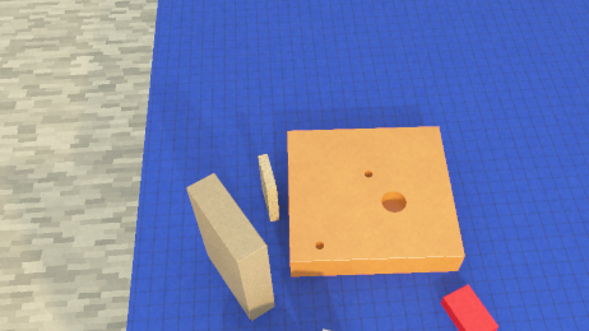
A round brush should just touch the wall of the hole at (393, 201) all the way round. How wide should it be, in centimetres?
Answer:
3
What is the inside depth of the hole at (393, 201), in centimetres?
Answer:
2
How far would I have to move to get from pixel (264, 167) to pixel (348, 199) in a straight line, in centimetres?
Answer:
11
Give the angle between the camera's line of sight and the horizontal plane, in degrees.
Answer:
55
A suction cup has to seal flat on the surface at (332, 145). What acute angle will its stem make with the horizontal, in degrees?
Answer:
90
